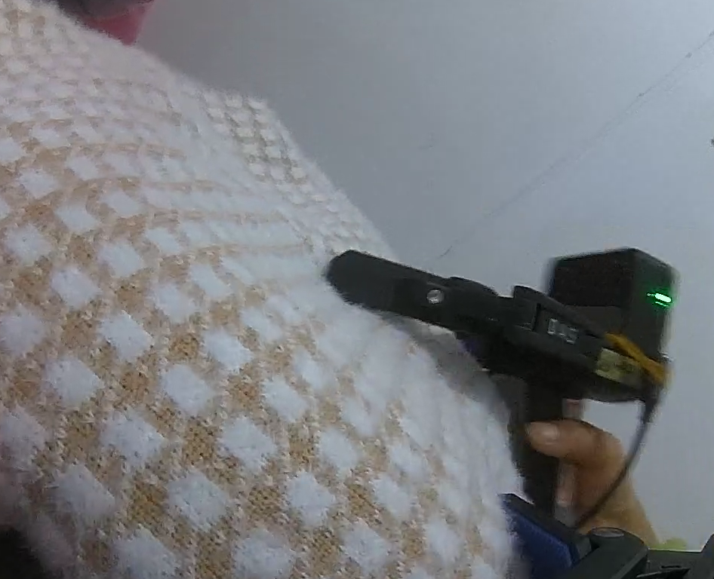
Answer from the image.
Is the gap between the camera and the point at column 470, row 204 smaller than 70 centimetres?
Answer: No.
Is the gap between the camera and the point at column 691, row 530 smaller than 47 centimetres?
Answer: No.
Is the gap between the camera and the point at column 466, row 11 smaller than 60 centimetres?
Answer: No.
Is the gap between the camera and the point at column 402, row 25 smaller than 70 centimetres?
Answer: No.
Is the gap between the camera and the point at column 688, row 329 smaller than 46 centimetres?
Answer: No.
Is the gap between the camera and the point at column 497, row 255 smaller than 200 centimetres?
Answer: Yes.
